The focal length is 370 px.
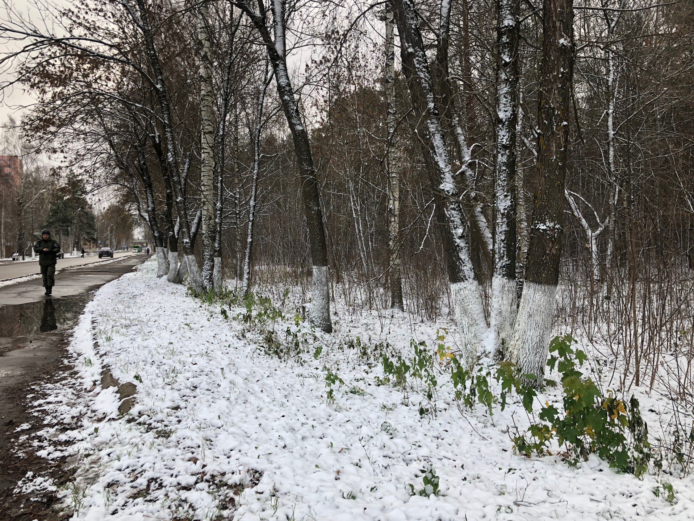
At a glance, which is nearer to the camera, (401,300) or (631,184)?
(631,184)

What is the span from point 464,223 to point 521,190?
4.08 metres

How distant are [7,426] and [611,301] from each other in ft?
30.6

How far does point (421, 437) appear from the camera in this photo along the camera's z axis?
3.77 metres

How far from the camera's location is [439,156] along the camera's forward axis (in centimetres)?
554

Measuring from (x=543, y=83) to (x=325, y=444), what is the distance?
485 centimetres

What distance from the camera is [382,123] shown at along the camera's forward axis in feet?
36.5

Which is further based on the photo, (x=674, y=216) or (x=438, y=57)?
(x=438, y=57)

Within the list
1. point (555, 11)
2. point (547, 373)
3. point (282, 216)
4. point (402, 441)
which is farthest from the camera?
point (282, 216)

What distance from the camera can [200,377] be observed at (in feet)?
14.9

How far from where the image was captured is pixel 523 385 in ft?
14.2

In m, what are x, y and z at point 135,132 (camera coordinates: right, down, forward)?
(-8.11, -4.90, 14.03)

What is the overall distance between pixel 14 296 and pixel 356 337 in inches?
468

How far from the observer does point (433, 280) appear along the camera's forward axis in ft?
31.6

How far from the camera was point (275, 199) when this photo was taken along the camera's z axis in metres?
14.8

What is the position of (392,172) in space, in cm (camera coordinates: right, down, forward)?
(120, -234, 970)

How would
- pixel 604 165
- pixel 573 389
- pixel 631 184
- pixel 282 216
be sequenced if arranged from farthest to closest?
pixel 282 216
pixel 604 165
pixel 631 184
pixel 573 389

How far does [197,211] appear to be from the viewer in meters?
14.9

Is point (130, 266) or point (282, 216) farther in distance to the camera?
point (130, 266)

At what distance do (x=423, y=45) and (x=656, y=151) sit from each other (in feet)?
30.6

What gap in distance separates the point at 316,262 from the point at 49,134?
1004cm

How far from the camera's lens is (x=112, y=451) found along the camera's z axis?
315 cm

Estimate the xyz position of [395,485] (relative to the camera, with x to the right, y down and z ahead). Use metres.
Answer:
(0.39, 1.79, 2.92)
